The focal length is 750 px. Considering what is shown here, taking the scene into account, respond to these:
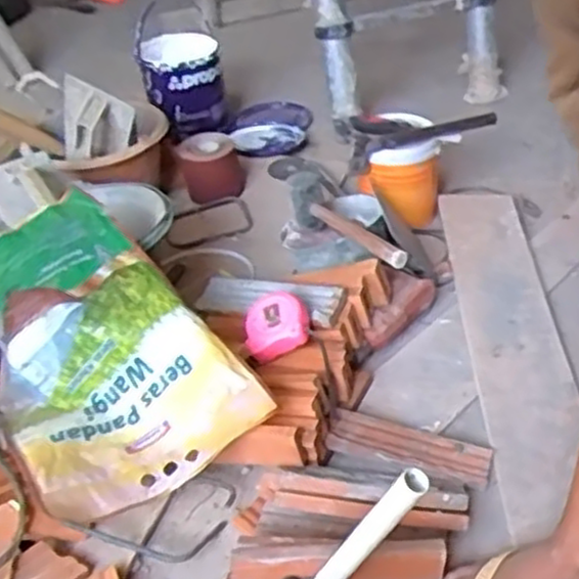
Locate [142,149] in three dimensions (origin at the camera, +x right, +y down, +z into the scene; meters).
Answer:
(-0.248, -0.238, 1.405)

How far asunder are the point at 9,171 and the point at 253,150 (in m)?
0.581

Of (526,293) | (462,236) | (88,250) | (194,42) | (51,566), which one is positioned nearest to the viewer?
(51,566)

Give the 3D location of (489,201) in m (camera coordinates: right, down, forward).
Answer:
(0.380, -0.167, 1.409)

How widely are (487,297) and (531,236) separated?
0.691 ft

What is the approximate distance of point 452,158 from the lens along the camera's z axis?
158.3 centimetres

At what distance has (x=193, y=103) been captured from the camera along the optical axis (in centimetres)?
171.2

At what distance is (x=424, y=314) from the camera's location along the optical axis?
1.186 metres

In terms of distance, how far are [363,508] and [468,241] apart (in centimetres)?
60.6

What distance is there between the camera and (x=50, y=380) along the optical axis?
0.999 m

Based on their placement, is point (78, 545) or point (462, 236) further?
point (462, 236)

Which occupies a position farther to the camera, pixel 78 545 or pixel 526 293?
pixel 526 293

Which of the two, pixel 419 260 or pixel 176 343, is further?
pixel 419 260

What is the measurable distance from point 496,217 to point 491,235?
0.056 meters

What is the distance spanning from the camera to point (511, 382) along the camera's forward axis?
1.038 metres

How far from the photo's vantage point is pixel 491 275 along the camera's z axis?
124.5cm

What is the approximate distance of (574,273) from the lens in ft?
4.064

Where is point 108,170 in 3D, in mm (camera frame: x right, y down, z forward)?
(-293, -192, 1346)

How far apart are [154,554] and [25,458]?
18.5 cm

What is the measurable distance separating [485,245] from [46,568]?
85.0cm

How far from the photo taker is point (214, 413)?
918 millimetres

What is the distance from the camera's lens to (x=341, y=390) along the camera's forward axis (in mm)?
1009

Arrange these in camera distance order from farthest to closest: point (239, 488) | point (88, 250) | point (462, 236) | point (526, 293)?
point (462, 236), point (526, 293), point (88, 250), point (239, 488)
